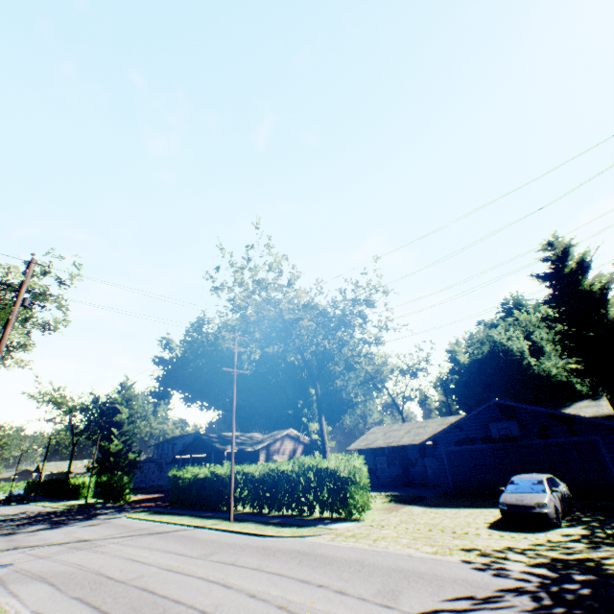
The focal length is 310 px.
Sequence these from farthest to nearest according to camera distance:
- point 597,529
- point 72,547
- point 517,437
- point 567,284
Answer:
point 567,284 > point 517,437 > point 72,547 > point 597,529

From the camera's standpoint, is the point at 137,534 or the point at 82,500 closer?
the point at 137,534

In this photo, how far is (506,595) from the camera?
700cm

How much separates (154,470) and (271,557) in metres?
73.0

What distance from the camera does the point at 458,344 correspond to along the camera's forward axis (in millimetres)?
65312

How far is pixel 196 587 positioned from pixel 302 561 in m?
3.42

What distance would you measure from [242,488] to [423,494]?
13198 mm

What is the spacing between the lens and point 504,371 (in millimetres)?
45938

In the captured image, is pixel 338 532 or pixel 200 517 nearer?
pixel 338 532

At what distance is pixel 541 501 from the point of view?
1208 centimetres

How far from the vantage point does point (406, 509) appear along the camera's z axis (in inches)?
691

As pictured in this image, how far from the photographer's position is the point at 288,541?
13.0 m

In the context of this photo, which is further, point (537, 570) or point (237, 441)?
point (237, 441)

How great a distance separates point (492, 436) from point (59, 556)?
24405mm

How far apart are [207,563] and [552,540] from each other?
471 inches

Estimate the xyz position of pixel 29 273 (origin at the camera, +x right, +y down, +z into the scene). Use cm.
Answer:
(-1223, -146, 1352)

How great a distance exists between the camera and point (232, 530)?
51.7ft

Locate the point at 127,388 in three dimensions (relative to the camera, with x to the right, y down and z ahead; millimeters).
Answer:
(-32172, 14499, 54906)

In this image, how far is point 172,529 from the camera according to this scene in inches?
702

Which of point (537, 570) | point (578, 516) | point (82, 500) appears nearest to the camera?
point (537, 570)

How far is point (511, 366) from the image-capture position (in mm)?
47125

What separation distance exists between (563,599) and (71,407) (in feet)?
260

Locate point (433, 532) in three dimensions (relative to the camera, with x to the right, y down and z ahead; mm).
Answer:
(5114, 9159, 12445)
